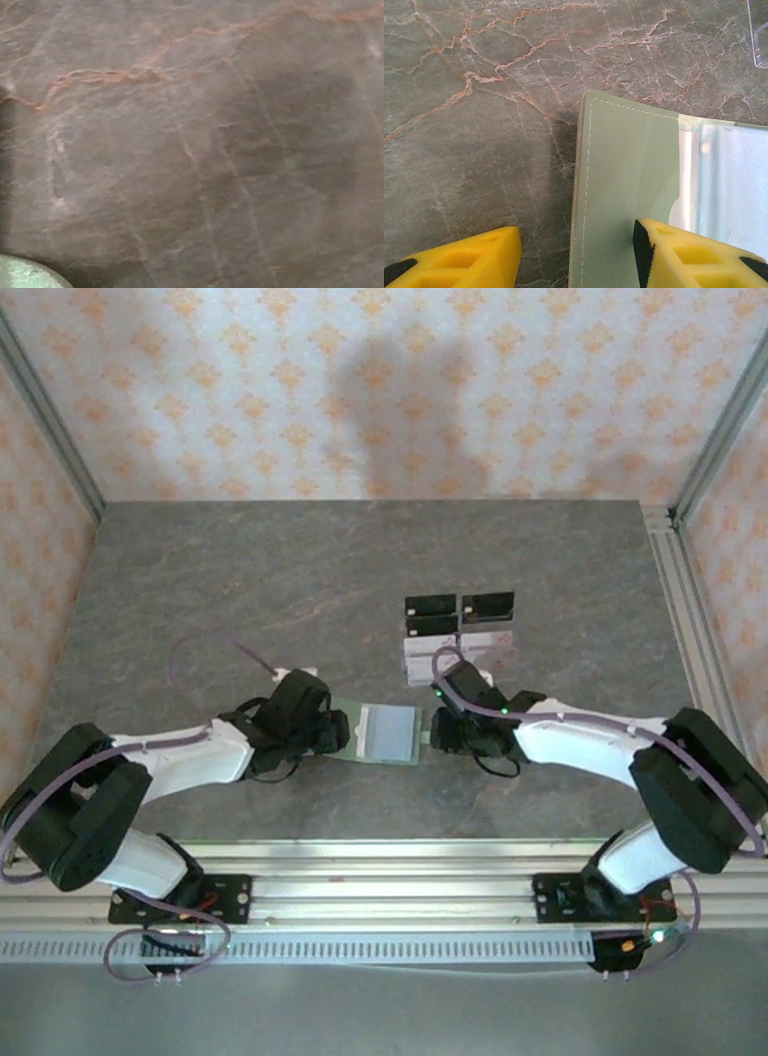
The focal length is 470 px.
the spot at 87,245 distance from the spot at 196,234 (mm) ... 27
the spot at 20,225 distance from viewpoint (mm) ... 113
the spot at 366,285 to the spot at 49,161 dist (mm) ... 76
